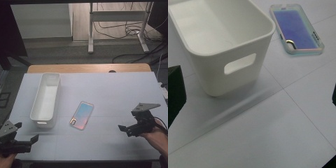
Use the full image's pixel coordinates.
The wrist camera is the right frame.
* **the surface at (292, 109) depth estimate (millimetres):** 214
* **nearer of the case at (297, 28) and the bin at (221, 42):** bin
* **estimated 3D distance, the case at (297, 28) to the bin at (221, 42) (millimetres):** 159
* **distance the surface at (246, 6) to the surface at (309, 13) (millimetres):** 215
